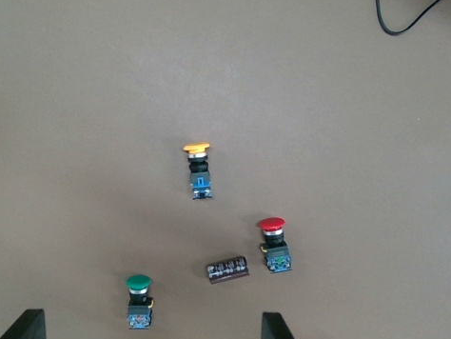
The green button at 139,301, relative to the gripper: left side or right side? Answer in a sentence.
Horizontally, the green button at 139,301 is offset from the gripper to the left.
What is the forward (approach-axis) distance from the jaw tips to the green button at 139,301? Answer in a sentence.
Looking down the gripper's axis, the fingertips are behind the green button at 139,301 by 39.0 cm.
